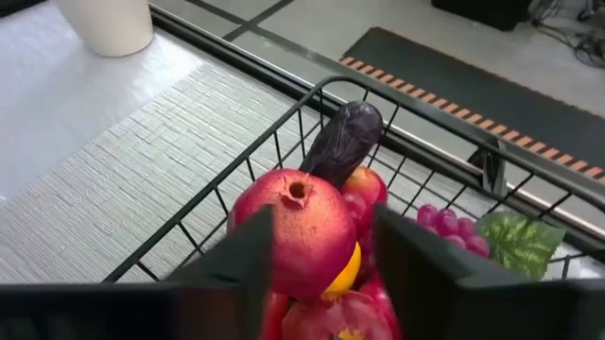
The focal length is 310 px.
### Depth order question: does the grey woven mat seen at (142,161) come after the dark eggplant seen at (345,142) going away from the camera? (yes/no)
Yes.

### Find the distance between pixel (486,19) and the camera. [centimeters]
About 209 cm from the camera.

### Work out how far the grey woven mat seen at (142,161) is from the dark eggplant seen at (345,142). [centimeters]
Just about 23 cm.

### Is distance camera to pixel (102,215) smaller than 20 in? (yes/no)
Yes.

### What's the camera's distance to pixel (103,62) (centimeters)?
42 cm.

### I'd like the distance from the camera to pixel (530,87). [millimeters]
1772 mm from the camera.

